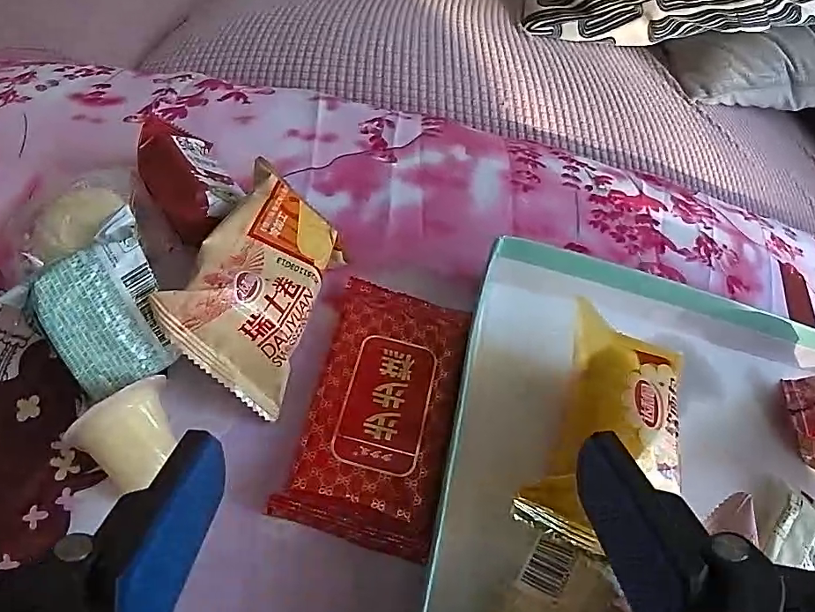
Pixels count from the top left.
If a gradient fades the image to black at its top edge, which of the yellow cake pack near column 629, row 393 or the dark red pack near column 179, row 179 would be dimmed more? the dark red pack
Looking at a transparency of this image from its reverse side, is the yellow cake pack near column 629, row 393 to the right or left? left
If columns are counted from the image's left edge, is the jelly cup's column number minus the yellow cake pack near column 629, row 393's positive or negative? negative
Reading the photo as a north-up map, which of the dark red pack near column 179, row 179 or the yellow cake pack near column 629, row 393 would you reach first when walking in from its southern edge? the yellow cake pack
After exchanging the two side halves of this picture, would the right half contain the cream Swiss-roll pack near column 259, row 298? yes
